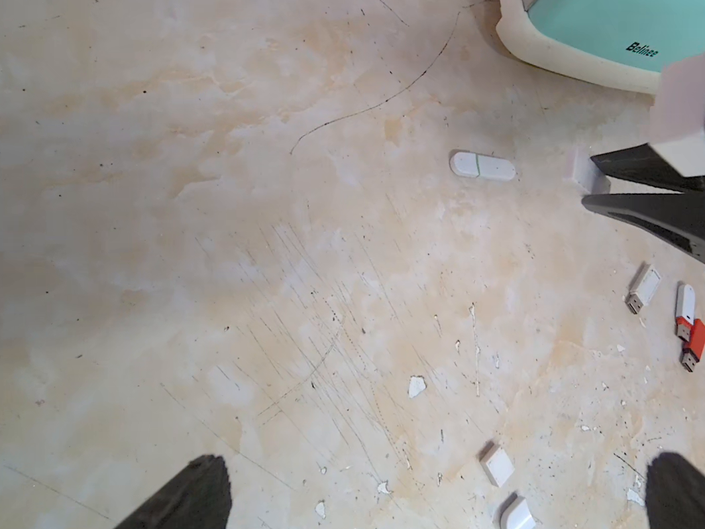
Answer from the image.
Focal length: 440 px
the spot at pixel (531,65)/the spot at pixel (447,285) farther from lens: spot at pixel (531,65)
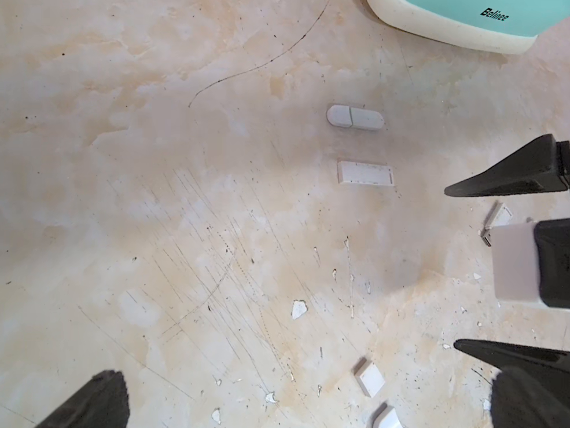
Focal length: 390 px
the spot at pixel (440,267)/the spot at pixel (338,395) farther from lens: spot at pixel (440,267)
